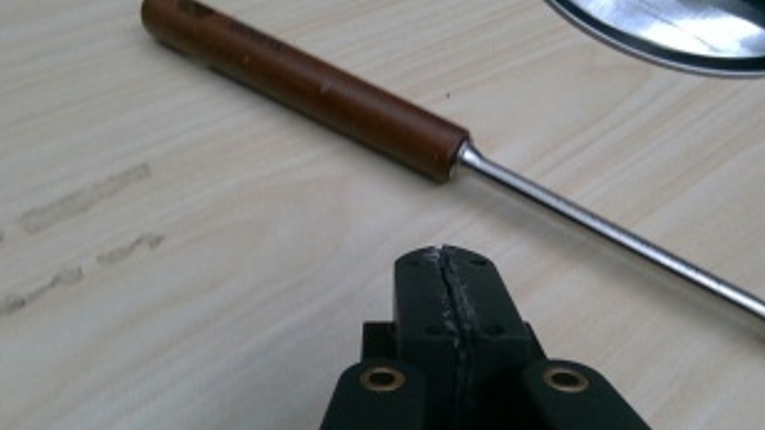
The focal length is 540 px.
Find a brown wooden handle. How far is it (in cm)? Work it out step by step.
Pixel: (363, 113)
Opposite edges: (288, 106), (312, 57)
Size in pixels = sqrt((312 - 288)**2 + (106 - 57)**2) = 55 px
True size ~ 1.8 cm
Distance = focal length * true size / size in pixels = 540 * 1.8 / 55 = 17.7 cm
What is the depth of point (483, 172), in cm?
16.8
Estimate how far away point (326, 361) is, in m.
0.14
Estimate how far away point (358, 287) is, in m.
0.15
